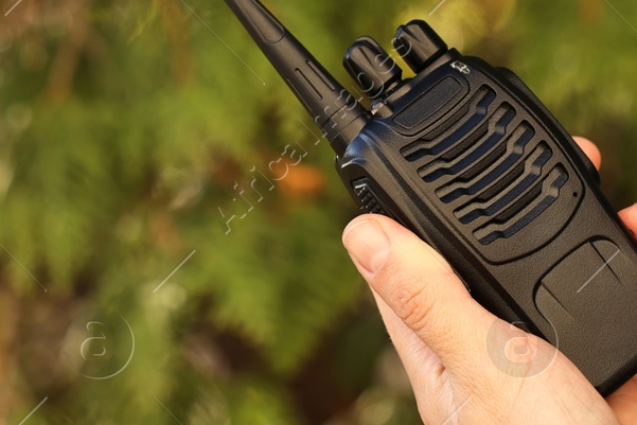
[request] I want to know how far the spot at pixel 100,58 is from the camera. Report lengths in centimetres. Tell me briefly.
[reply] 68.1 centimetres or so.
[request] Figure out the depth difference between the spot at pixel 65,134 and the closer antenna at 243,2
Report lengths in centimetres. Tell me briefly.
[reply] 14.9 centimetres behind.
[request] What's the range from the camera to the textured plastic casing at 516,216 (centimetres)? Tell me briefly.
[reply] It's 51.2 centimetres away.
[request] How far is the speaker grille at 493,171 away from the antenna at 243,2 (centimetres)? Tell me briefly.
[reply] Straight line: 9.3 centimetres.
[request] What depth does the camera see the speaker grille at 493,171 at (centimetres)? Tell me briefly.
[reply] About 51.2 centimetres from the camera.
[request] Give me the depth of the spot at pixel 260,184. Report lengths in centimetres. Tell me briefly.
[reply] Looks like 66.6 centimetres.
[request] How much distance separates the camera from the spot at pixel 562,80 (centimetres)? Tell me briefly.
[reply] 66.4 centimetres or so.
